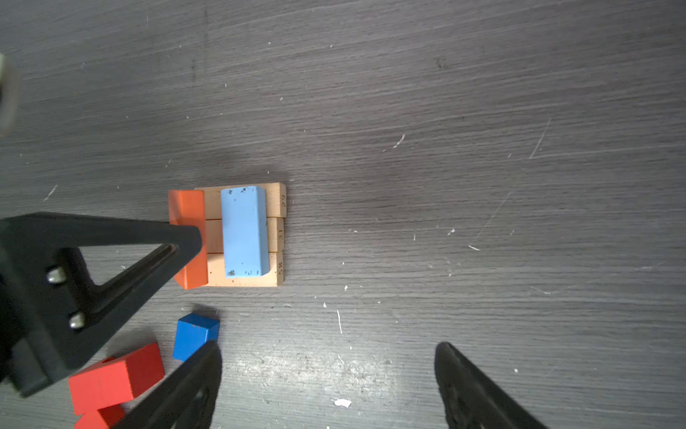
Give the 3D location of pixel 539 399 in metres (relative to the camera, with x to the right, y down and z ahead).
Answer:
(0.136, 0.113, 0.156)

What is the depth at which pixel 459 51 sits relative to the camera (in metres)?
0.172

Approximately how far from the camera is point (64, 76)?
0.828 ft

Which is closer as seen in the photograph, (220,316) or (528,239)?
(528,239)

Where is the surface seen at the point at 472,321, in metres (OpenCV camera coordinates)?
(0.097, 0.069, 0.166)

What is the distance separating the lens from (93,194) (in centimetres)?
24.1

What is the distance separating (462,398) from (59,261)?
157 millimetres

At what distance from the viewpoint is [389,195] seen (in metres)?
0.180

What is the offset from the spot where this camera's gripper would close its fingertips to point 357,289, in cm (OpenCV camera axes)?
(2.0, 0.2, 8.9)

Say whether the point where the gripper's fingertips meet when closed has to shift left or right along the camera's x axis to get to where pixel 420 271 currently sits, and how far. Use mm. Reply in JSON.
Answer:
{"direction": "right", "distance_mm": 65}

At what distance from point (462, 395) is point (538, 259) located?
0.442 feet

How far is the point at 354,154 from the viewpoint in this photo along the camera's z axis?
0.186 meters

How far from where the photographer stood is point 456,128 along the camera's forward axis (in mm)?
171

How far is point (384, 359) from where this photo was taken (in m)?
0.178

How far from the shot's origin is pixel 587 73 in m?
0.155

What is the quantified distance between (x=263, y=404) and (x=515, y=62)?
1.003 ft

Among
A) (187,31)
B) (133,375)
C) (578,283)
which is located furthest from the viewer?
(187,31)

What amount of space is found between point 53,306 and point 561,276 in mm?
267

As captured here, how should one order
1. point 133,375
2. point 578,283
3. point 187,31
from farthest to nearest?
point 187,31
point 133,375
point 578,283

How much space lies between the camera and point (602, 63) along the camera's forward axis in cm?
15.4

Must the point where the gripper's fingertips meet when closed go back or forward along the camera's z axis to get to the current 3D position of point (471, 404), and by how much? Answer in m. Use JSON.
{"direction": "back", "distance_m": 0.030}

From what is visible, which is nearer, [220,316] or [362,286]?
[362,286]

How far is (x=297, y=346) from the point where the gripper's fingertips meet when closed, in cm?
11.2

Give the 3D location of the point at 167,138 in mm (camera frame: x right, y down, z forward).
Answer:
(-152, -66, 223)

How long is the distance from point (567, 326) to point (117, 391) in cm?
33.0

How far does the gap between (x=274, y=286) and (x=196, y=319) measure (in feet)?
0.267

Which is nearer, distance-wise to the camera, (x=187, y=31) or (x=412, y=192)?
(x=412, y=192)
